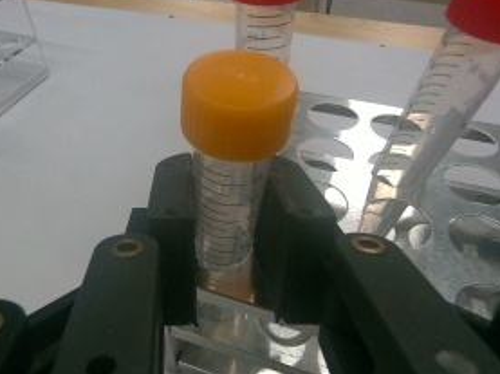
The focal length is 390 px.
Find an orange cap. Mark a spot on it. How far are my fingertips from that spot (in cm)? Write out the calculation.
Where the fingertips would meet: pixel (227, 214), depth: about 11.2 cm
Orange cap: pixel (240, 85), depth: about 6.5 cm
Forward = object depth - fingertip depth = 6.5 - 11.2 = -4.7 cm
Right of the fingertips: about -0.1 cm
Down from the fingertips: about -2.4 cm
Distance = sqrt(forward^2 + right^2 + down^2) = sqrt((-4.7)^2 + (-0.1)^2 + (-2.4)^2) = 5.3 cm
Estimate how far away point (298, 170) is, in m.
0.094
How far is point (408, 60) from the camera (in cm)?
32.1
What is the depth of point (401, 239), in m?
0.107
